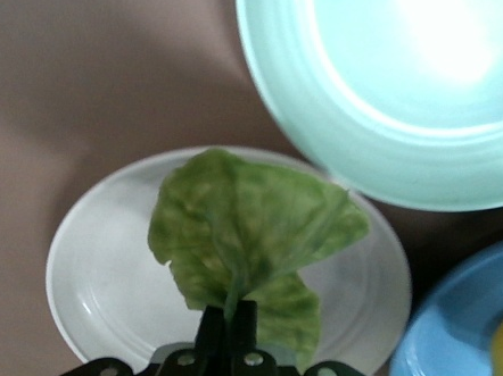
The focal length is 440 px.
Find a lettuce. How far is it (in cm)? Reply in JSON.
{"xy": [236, 227], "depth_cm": 15.5}
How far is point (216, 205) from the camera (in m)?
0.158
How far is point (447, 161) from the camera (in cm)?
20.9
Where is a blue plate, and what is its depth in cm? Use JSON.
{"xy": [440, 364], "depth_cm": 28.3}
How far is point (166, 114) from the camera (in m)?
0.213
